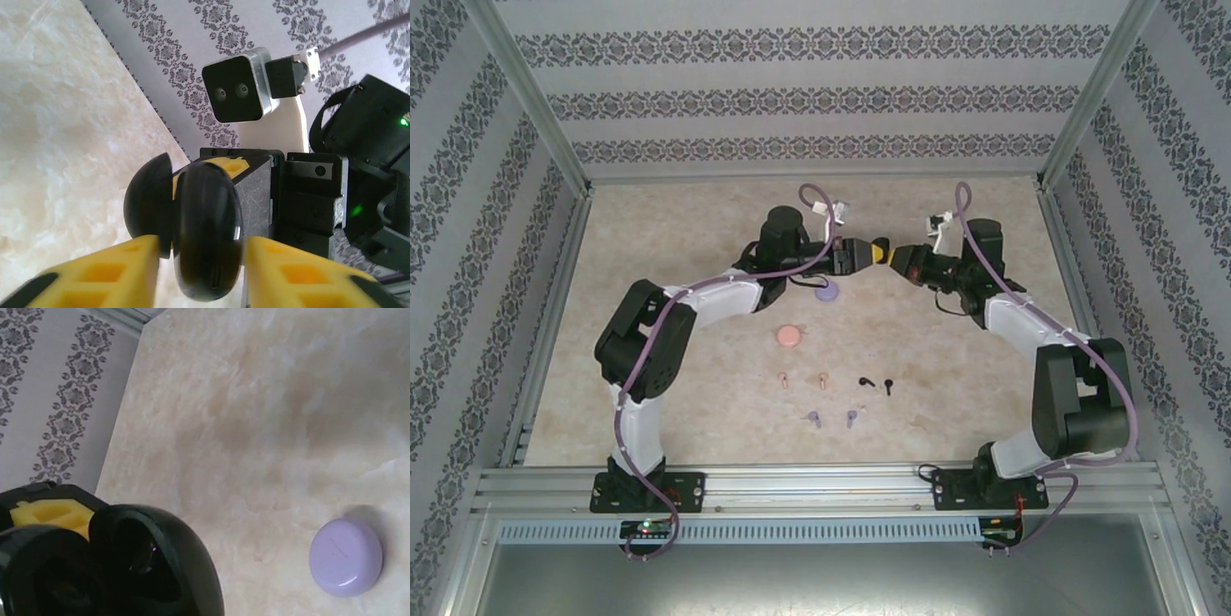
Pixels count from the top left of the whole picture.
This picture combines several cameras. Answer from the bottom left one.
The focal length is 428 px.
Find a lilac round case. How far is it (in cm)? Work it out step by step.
Position in the image: (347, 556)
Edges: (347, 515), (347, 597)
Size in pixels = 597 - 515 = 82 px
Actual size ≈ 5.0 cm
Depth = focal length × actual size / size in pixels = 428 × 5.0 / 82 = 26.1 cm
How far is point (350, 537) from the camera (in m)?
0.26
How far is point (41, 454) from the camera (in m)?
0.79
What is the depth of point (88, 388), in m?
0.82
